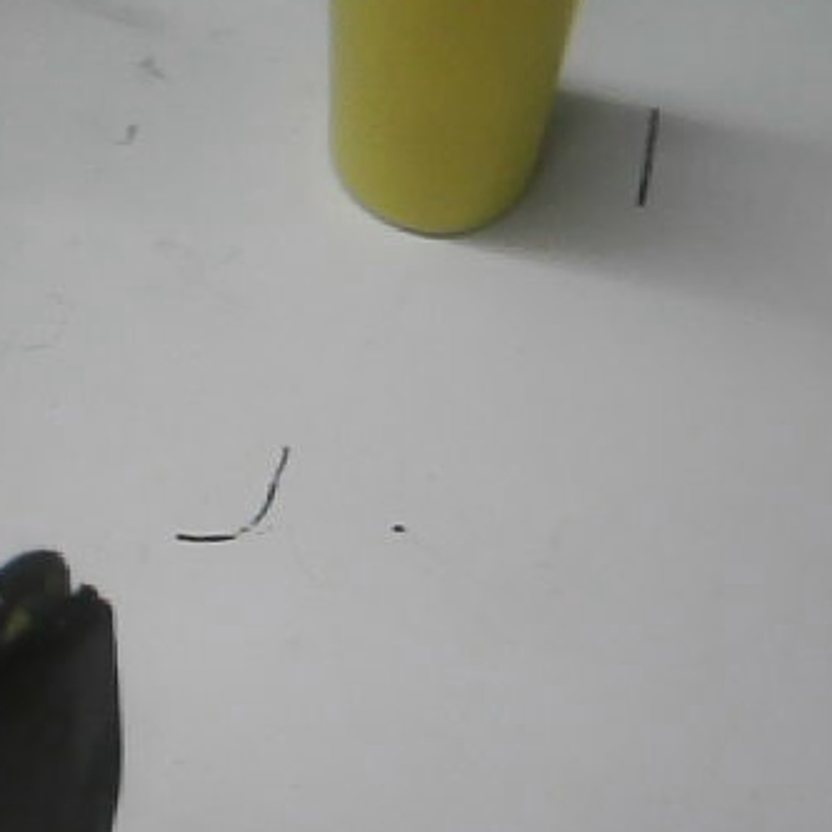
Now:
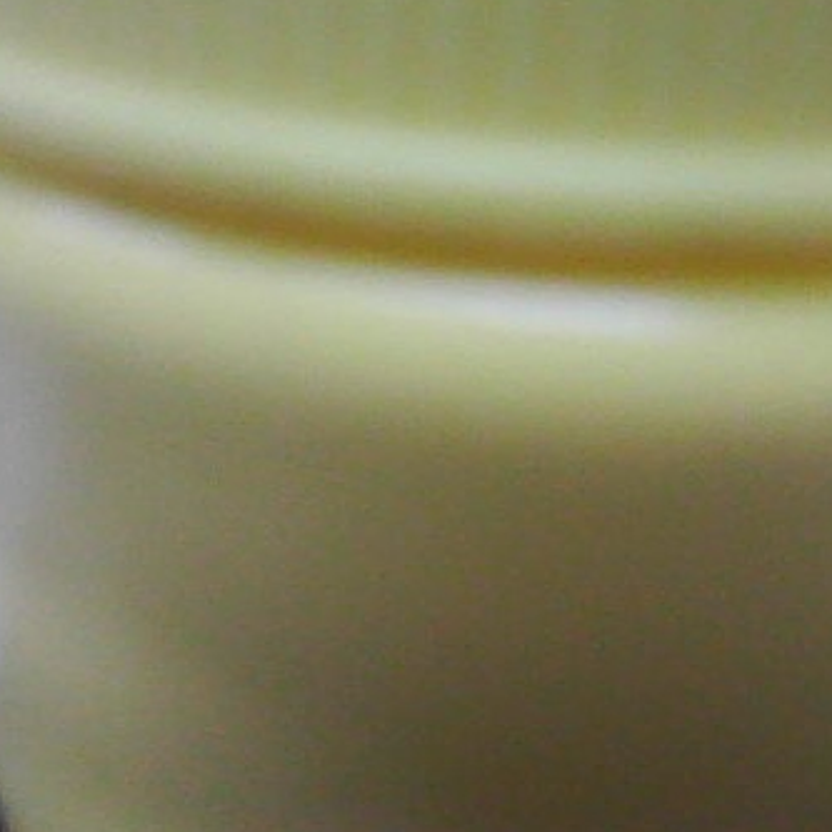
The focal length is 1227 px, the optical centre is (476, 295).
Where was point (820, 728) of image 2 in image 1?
on the gripper
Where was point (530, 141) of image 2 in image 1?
out of view
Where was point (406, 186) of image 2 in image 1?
out of view
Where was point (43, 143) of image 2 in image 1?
out of view
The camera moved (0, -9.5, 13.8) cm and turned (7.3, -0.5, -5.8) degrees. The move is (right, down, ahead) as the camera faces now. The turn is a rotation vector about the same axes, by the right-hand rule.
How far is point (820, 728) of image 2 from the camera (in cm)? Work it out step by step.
Match in image 1: it moves with the camera, so can't triangulate
Depth ~ 8.0 cm
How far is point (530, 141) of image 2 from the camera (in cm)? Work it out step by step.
Match in image 1: out of view, so can't triangulate
Depth ~ 17.6 cm
